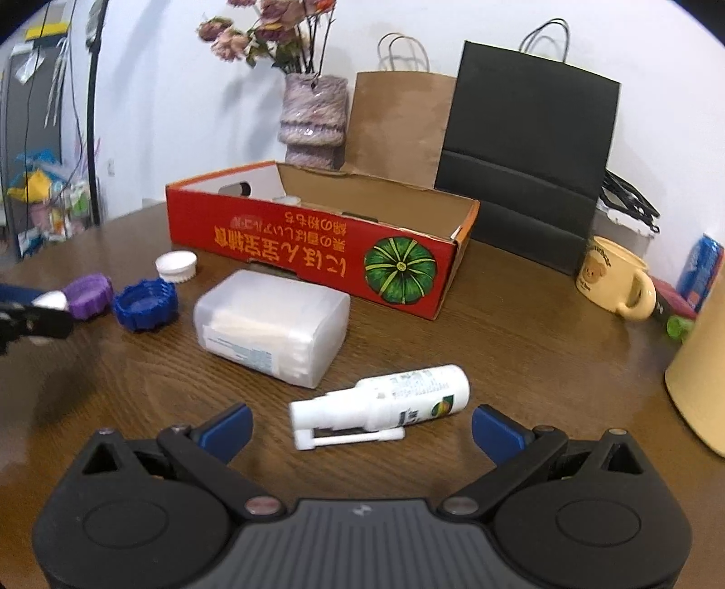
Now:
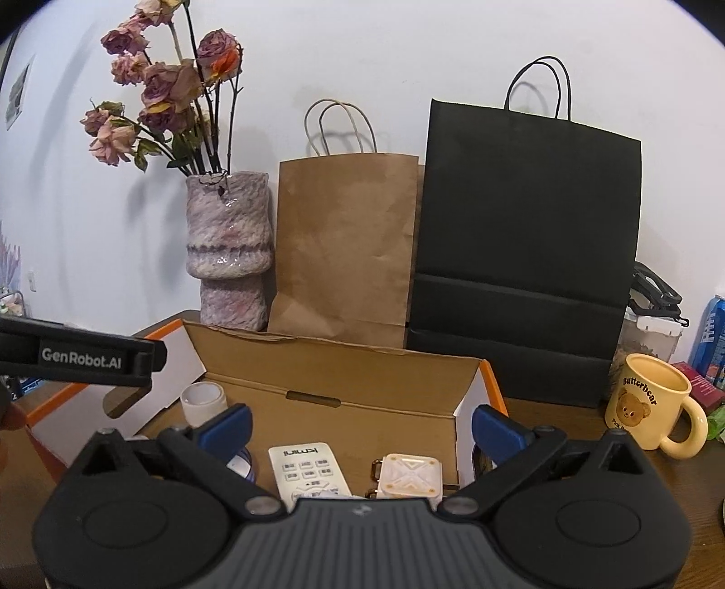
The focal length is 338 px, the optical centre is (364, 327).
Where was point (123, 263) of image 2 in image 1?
[213, 143]
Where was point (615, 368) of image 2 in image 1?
[590, 249]
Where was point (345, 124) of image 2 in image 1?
[407, 51]
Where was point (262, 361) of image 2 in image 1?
[328, 190]
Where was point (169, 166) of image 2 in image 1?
[273, 66]
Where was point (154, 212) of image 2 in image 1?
[248, 103]
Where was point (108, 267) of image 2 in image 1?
[197, 146]
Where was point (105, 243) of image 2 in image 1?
[198, 127]
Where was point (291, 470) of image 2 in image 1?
hidden
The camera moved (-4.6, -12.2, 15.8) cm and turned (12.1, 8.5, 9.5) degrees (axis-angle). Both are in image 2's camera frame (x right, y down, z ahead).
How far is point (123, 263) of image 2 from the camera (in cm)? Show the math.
In image 1: (213, 143)
Lens distortion: too large to triangulate
Depth by eye ~ 64.6 cm
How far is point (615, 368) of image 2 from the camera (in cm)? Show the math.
In image 1: (590, 249)
Lens distortion: too large to triangulate
Depth by eye ~ 32.1 cm
